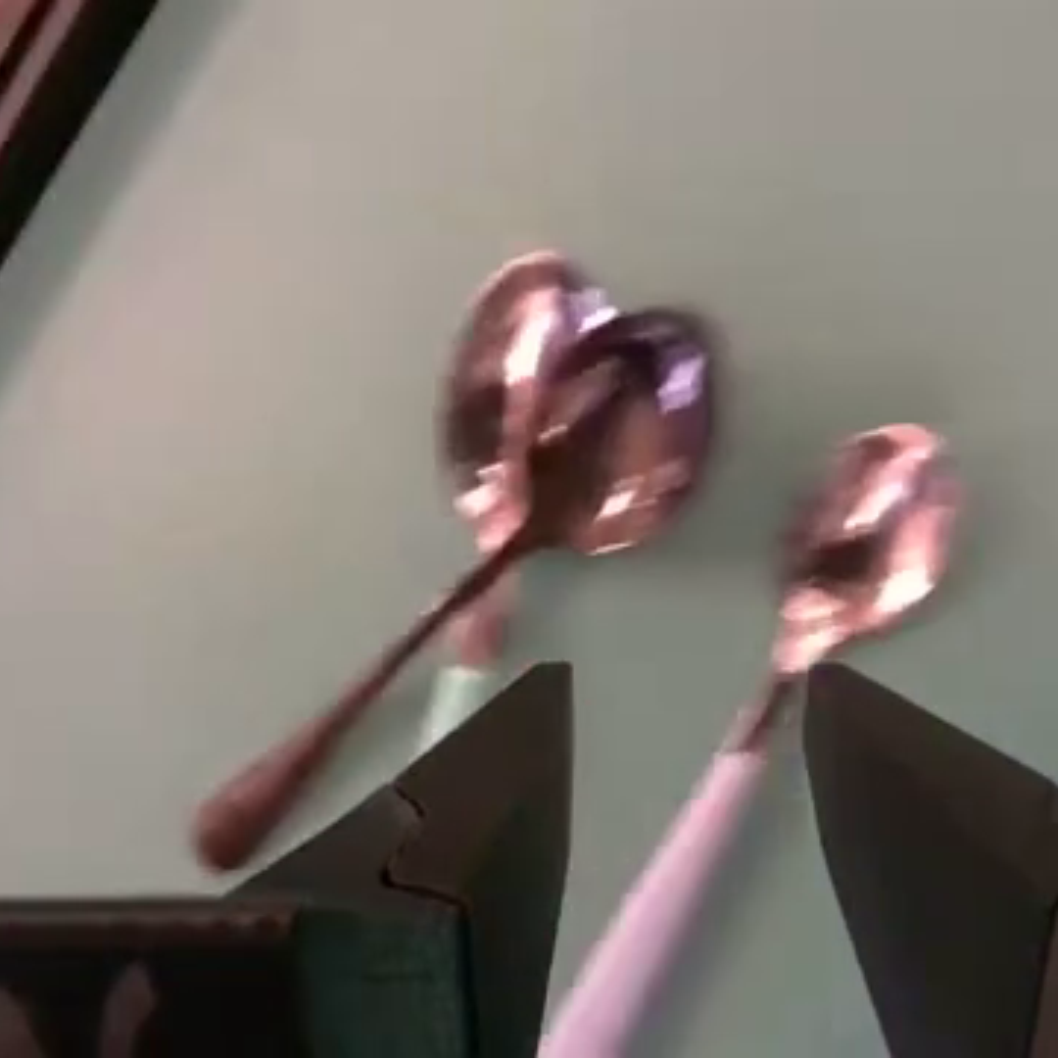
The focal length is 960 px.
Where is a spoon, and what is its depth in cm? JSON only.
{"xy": [627, 351], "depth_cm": 19.3}
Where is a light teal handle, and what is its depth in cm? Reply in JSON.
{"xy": [456, 686], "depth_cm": 21.5}
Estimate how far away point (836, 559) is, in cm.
18.8
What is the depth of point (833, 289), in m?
0.191
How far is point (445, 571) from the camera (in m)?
0.215
